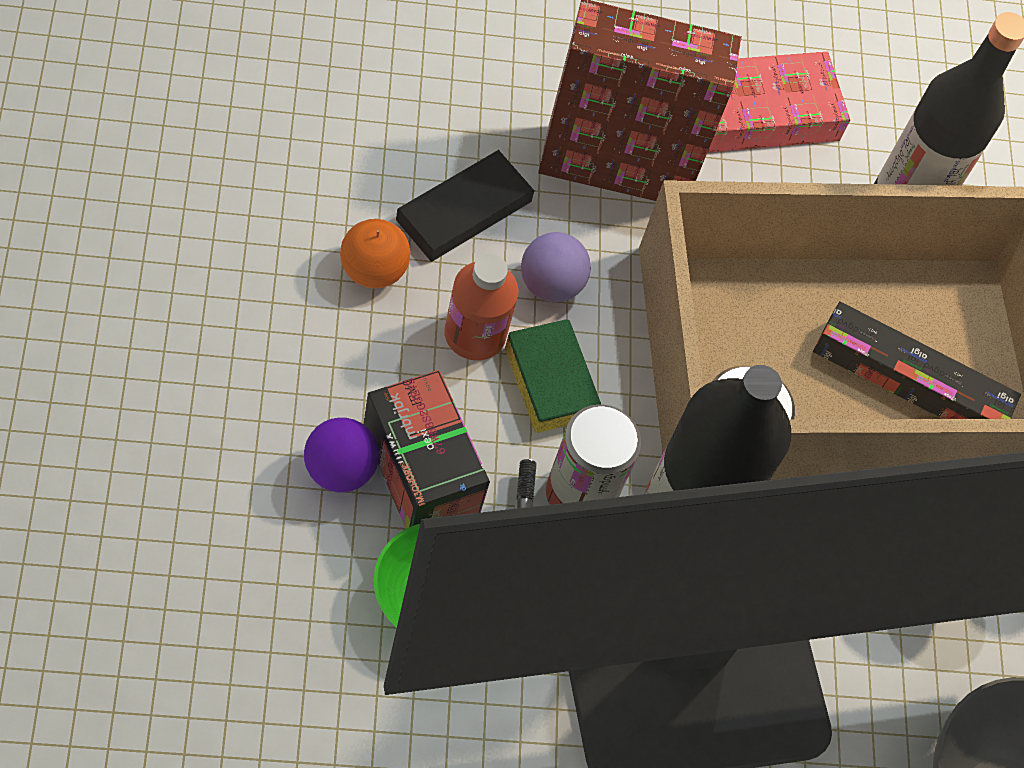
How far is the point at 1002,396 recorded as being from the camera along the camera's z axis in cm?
172.1

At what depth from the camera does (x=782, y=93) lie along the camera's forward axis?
1.858m

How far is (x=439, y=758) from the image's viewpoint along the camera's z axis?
153.6 cm

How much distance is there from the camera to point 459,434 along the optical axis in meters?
1.594

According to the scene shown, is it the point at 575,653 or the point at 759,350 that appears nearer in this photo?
the point at 575,653

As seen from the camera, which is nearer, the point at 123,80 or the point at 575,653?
the point at 575,653

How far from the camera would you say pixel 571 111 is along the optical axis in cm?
172.1

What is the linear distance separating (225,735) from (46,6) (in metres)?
0.778

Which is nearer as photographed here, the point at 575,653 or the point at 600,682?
the point at 575,653

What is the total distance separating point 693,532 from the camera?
49.14 inches

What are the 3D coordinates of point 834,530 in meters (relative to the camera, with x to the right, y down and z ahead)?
(0.230, 0.104, 1.296)

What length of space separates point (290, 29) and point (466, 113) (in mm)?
202

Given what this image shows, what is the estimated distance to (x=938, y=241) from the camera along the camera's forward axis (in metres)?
1.799

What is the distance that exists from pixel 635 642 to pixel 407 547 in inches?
9.71

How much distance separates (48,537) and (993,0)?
1.167 metres

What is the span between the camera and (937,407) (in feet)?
5.686

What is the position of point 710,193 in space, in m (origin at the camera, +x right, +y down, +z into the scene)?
(0.185, -0.177, 1.692)
